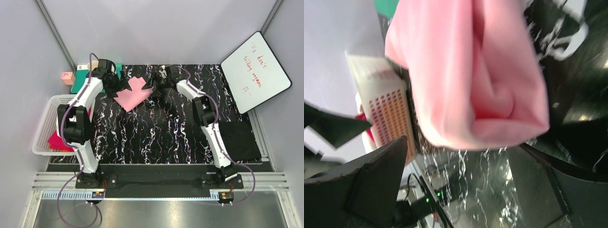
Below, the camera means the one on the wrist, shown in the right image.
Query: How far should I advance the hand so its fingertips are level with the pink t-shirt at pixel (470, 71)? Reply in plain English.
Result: Looking down the gripper's axis, the fingertips are behind the pink t-shirt at pixel (470, 71) by 0.5 in.
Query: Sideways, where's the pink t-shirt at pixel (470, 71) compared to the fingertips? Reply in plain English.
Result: To line the gripper up with the pink t-shirt at pixel (470, 71), it needs to move 0.4 in right.
